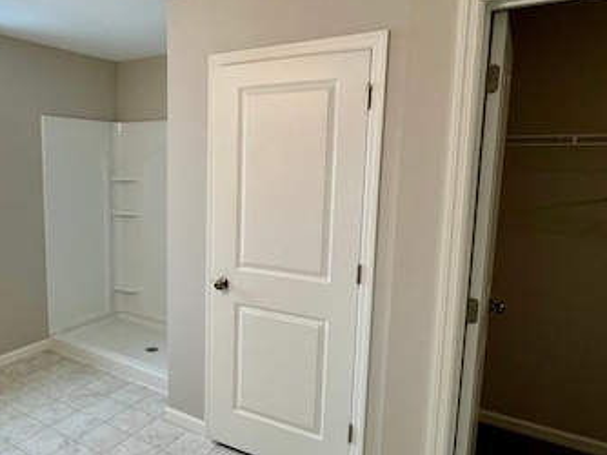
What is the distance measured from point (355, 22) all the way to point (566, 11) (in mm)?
1267

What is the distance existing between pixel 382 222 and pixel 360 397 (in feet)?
2.53

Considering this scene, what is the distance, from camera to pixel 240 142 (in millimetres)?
2161

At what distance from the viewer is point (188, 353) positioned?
2480 mm

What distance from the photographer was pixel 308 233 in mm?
2111

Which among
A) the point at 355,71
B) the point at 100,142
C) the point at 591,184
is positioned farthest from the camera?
the point at 100,142

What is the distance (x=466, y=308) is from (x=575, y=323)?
4.86 ft

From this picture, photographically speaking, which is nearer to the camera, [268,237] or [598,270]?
[268,237]

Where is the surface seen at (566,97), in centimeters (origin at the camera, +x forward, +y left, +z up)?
(267, -126, 66)

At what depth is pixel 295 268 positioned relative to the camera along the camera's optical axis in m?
2.16

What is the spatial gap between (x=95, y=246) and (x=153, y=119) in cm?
119

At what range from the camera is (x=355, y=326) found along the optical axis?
6.87 feet

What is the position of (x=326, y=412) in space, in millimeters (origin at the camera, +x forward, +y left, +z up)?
(2186, -74, -841)

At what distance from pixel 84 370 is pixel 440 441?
249cm

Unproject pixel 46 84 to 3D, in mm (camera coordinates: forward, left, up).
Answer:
(3068, 1904, 1061)

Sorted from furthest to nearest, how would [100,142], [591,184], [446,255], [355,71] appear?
[100,142] > [591,184] > [355,71] > [446,255]

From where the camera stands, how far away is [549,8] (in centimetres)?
265

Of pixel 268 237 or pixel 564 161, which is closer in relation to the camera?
pixel 268 237

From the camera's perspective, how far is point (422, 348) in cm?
158

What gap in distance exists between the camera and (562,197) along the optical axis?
107 inches

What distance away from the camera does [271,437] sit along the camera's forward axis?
2.30 meters

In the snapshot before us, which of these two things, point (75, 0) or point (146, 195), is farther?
point (146, 195)

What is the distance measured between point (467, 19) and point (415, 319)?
894mm
